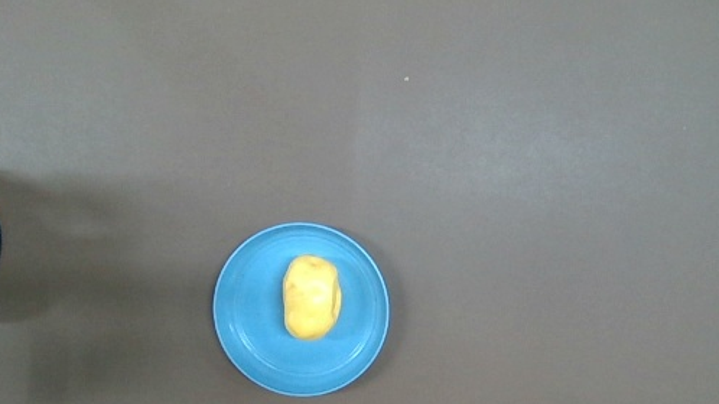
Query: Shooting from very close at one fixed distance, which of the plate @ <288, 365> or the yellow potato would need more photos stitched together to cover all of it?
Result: The plate
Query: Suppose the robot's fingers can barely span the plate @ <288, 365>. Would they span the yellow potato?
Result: Yes
